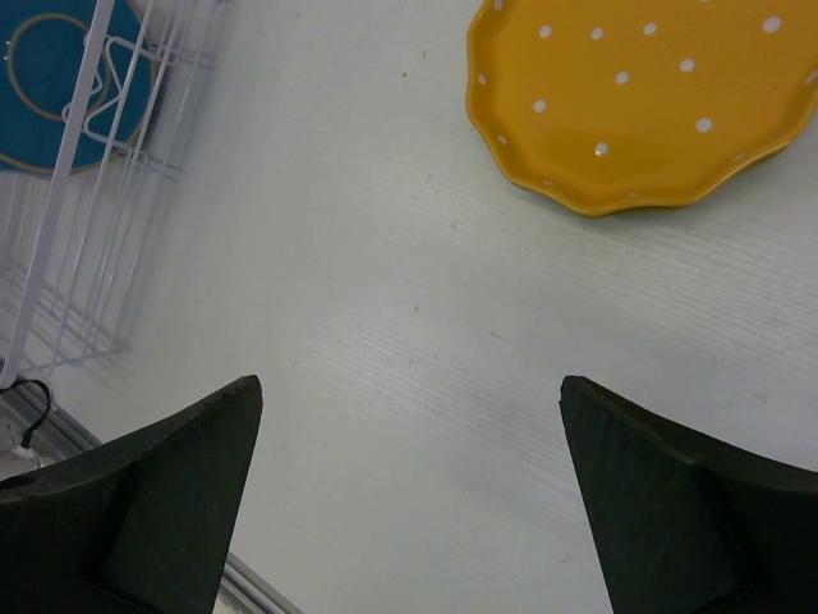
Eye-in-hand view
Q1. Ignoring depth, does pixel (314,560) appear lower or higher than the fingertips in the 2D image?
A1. lower

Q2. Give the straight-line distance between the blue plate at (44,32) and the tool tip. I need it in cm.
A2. 43.2 cm

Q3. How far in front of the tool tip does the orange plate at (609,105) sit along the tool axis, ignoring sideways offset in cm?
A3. 18.9 cm

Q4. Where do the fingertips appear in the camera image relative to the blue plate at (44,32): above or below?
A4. below

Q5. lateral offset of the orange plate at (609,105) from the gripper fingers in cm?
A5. right 11.2 cm

